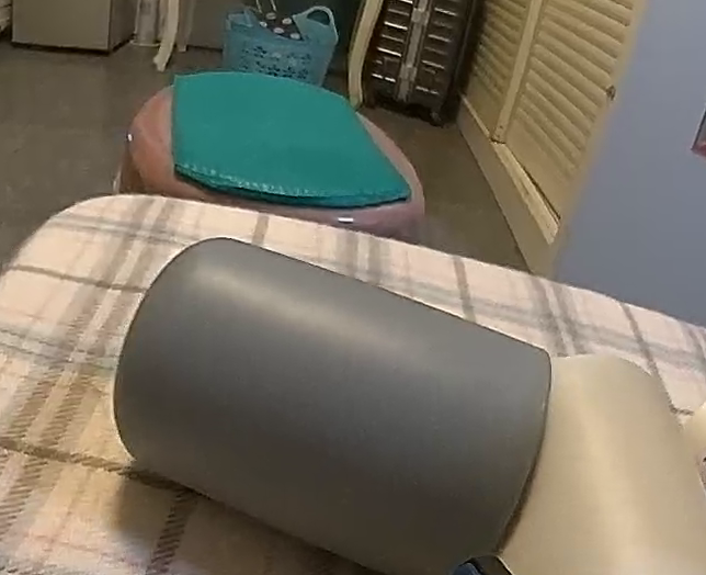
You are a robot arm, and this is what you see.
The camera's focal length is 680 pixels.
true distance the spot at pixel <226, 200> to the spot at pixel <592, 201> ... 1.06 meters
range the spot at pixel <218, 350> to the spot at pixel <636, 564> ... 0.10 meters
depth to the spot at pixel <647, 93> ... 1.21 meters
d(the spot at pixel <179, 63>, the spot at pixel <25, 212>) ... 1.28 meters
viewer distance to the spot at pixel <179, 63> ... 2.34 meters
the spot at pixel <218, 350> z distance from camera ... 0.15 meters
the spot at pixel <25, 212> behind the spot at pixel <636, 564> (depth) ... 1.13 meters
